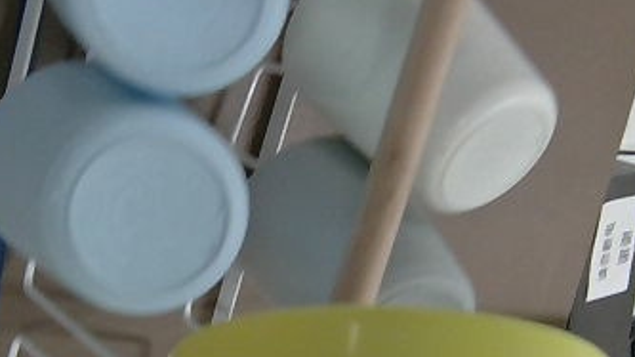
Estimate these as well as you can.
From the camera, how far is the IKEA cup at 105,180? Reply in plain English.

It's roughly 22.5 cm from the lens.

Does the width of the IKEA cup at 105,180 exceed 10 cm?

no

